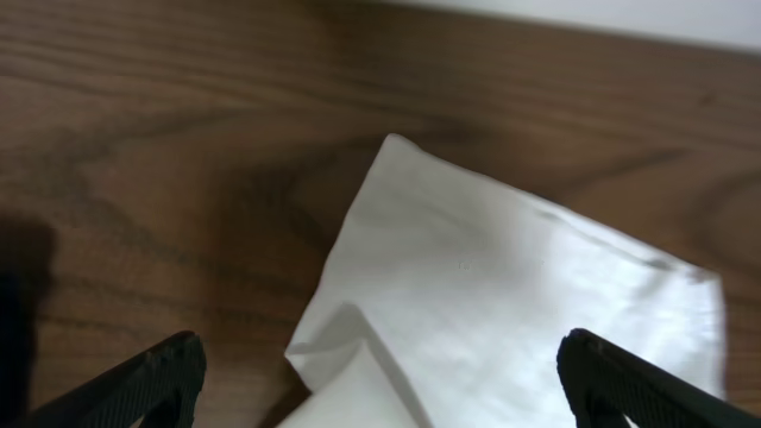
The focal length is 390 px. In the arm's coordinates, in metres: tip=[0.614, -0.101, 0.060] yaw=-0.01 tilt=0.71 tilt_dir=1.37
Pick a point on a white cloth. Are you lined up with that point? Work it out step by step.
White cloth: at (471, 269)
Going straight down, the gripper lands at: (355, 334)
Offset right in the picture ≈ 0.050 m
Offset up in the picture ≈ 0.028 m
Picture right, in the arm's axes = (cos(yaw), sin(yaw)) = (cos(-0.01), sin(-0.01)) = (1.000, -0.010)
Picture up, in the arm's axes = (-sin(yaw), cos(yaw)) = (0.010, 1.000)
Move = offset right * picture right + offset up * picture up = 0.050 * (1.000, -0.010) + 0.028 * (0.010, 1.000) = (0.050, 0.028) m
Target = tip + move = (0.614, -0.101) + (0.050, 0.028) = (0.664, -0.073) m
Length of the move = sqrt(0.050^2 + 0.028^2) = 0.057 m
Lined up (within 0.02 m)? 0.057 >= 0.02, so no
